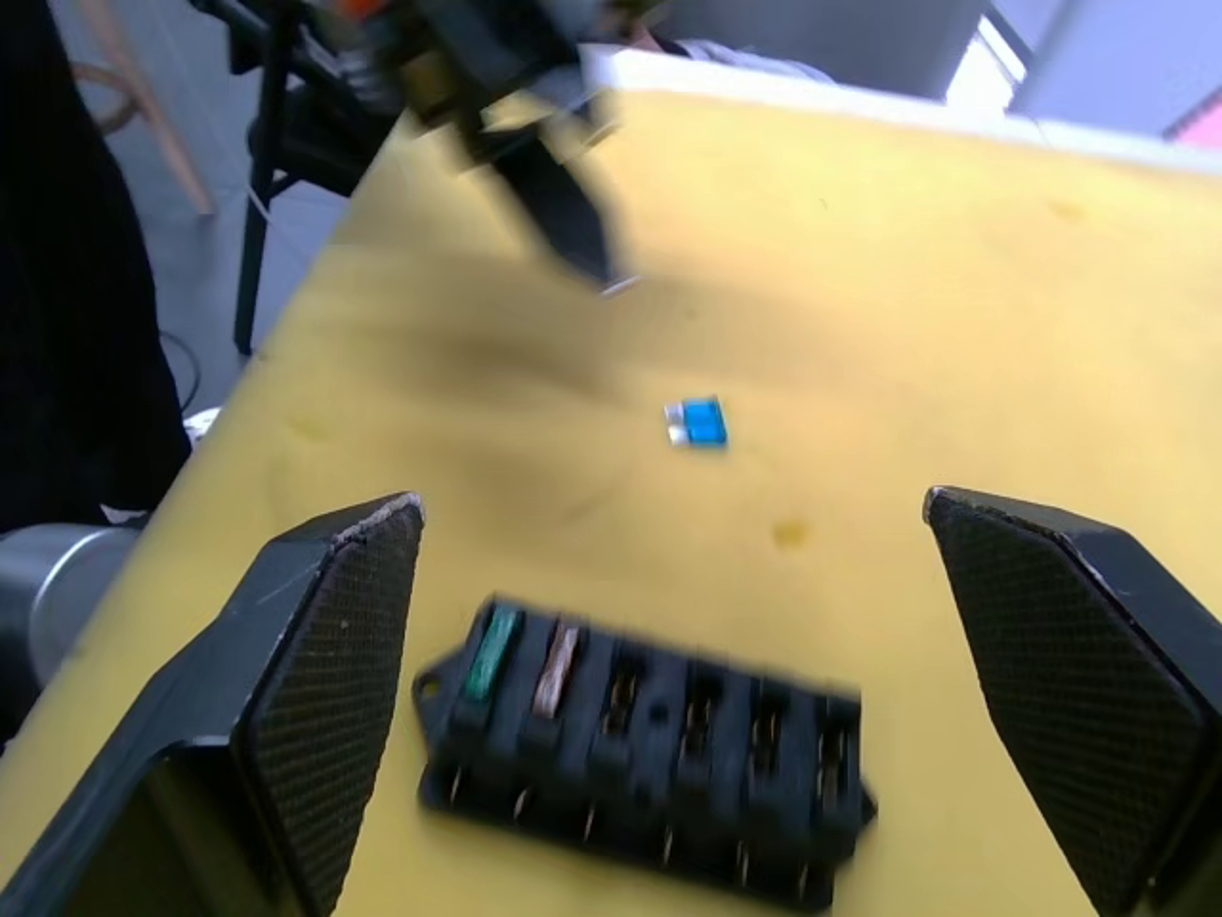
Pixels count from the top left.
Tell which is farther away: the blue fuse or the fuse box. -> blue fuse
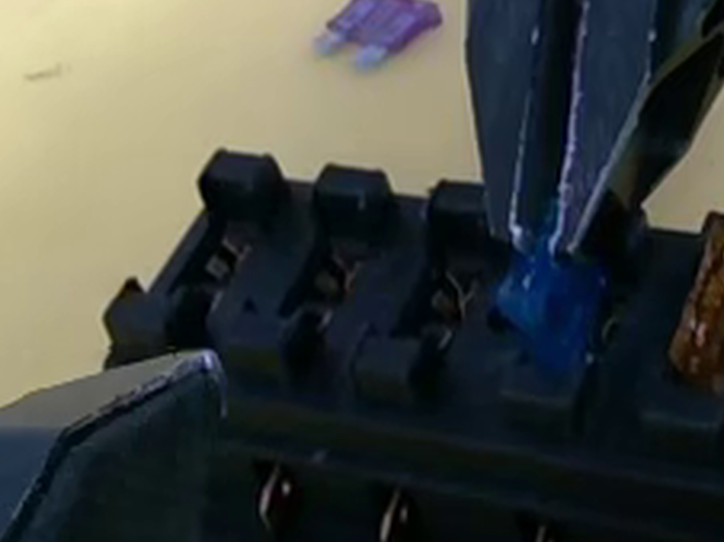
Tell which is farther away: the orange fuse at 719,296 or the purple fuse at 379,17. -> purple fuse
